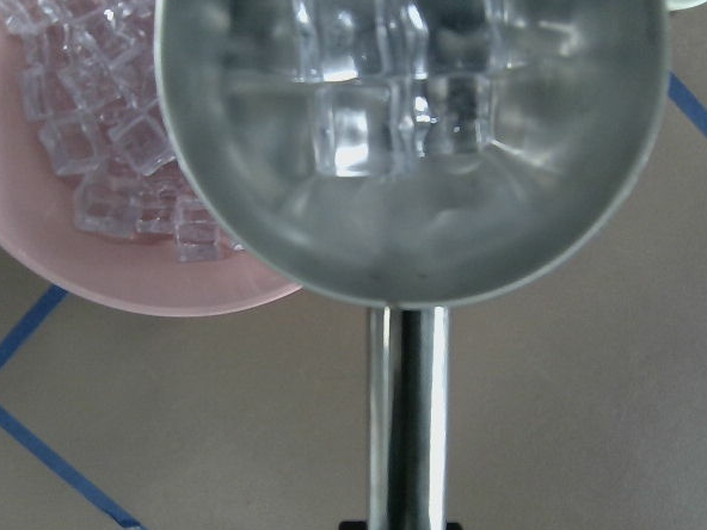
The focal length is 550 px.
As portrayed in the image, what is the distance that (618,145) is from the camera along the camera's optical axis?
117mm

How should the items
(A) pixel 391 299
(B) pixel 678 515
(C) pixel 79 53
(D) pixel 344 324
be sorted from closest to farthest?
(A) pixel 391 299 → (C) pixel 79 53 → (D) pixel 344 324 → (B) pixel 678 515

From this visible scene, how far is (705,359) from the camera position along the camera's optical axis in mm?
321

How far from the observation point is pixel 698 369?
322mm

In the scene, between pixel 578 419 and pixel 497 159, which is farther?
pixel 578 419

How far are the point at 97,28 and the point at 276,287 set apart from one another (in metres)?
0.141

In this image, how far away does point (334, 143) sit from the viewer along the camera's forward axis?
0.128 metres

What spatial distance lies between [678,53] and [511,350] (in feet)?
0.606

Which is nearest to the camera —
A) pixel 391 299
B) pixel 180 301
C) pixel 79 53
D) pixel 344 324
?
pixel 391 299

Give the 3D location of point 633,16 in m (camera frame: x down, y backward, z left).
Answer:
(-0.053, -0.116, -0.060)

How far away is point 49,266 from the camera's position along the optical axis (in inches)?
8.45

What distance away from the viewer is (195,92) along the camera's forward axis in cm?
11.6

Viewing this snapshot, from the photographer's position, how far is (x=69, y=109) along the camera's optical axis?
9.80 inches

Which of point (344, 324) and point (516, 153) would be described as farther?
point (344, 324)

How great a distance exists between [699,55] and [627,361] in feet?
0.566

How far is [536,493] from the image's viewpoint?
1.093 feet

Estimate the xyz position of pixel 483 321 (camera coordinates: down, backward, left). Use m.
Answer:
(0.032, -0.316, -0.074)

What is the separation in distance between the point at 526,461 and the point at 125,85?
11.69 inches

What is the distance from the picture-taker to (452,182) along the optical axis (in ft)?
0.414

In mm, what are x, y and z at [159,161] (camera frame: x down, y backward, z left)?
(-47, -253, 89)

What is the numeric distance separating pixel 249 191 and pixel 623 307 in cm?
26.6

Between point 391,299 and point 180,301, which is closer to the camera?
point 391,299

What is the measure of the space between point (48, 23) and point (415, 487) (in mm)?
240
